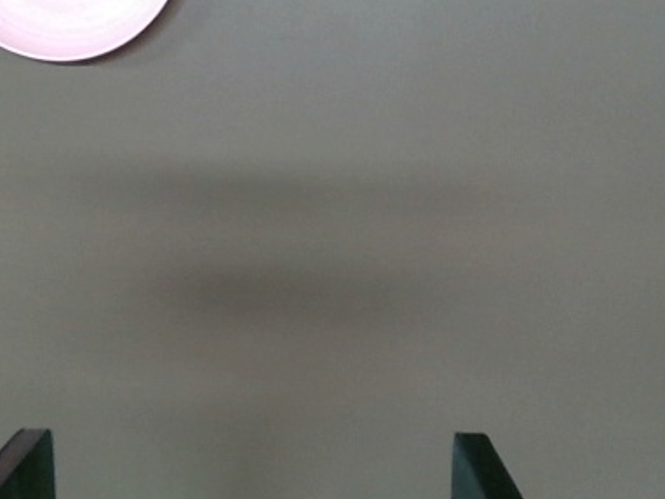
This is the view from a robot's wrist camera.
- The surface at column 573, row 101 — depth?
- Around 0.539 m
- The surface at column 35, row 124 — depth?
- Around 0.527 m
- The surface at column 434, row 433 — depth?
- Around 0.635 m
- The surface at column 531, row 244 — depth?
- Around 0.578 m
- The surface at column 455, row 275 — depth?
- Around 0.585 m
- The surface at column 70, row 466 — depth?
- Around 0.635 m
